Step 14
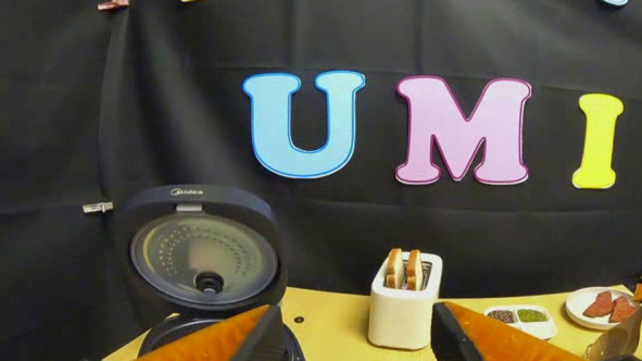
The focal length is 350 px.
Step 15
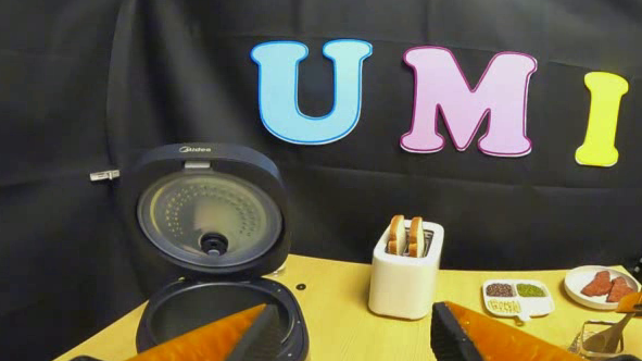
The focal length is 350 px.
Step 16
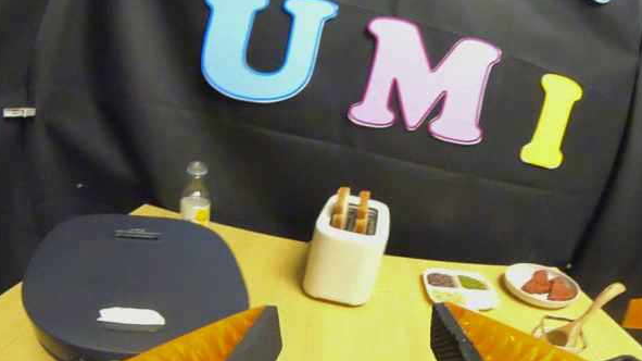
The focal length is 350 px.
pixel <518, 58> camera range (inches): 31
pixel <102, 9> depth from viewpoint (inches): 29
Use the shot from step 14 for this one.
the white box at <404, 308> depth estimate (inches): 24
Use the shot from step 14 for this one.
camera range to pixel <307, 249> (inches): 39
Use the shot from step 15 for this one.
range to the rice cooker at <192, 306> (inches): 19
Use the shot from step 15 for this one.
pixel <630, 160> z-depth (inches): 29
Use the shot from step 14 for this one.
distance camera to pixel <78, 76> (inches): 34
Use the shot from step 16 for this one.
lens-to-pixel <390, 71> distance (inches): 32
